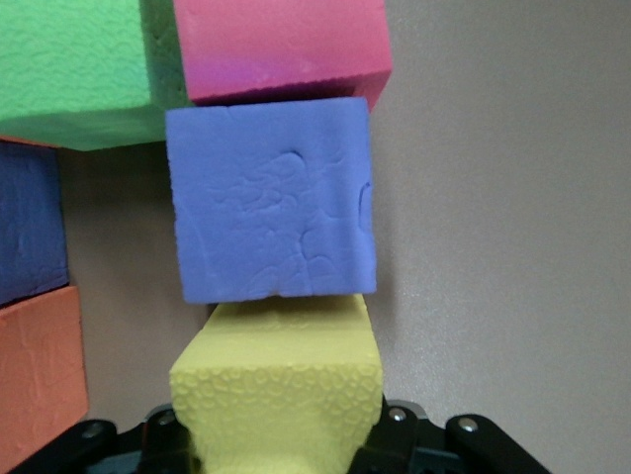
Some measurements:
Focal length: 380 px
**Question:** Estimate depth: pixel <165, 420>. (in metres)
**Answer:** 0.112 metres

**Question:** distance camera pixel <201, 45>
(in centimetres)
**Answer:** 11.0 centimetres

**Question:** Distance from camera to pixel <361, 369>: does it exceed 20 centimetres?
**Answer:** Nope

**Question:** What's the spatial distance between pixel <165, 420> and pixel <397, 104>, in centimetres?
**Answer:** 14.8 centimetres

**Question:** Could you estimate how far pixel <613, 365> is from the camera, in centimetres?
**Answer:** 17.5 centimetres

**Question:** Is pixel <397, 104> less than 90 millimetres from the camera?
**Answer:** Nope

